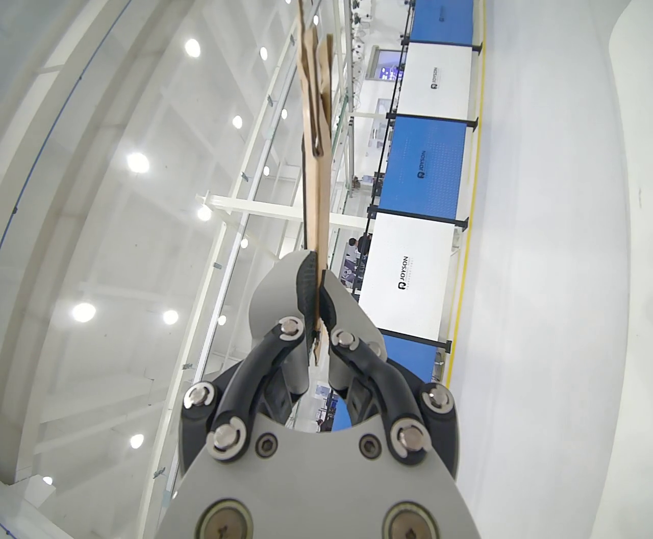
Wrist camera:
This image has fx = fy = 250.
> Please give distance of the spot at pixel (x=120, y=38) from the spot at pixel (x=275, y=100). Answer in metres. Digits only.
2.619
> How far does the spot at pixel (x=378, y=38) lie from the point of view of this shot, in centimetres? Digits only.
539.7
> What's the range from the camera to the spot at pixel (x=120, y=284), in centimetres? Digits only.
342.8
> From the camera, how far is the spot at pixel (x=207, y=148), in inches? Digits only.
165.3
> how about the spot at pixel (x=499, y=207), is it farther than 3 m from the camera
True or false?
false
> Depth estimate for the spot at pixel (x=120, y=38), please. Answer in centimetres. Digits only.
326.7
